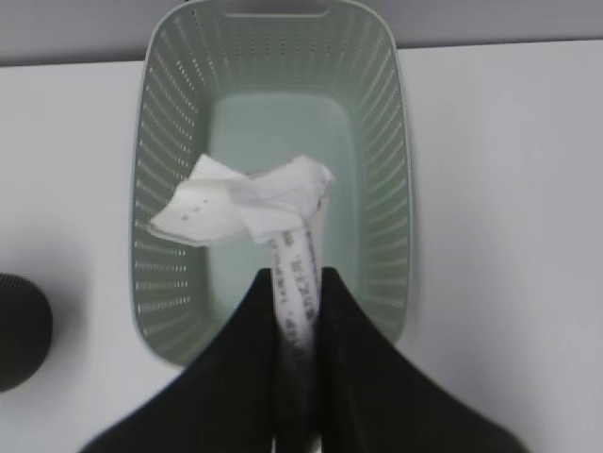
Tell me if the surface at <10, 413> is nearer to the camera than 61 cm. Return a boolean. true
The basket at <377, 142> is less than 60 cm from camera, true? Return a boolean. true
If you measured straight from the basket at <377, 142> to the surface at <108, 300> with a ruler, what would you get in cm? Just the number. 21.0
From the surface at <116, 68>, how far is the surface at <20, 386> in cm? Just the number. 22.8
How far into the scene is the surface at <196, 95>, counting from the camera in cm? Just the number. 33.2
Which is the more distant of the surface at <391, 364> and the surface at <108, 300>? surface at <108, 300>
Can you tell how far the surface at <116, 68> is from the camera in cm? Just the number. 34.5
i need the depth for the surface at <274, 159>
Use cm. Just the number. 33.6
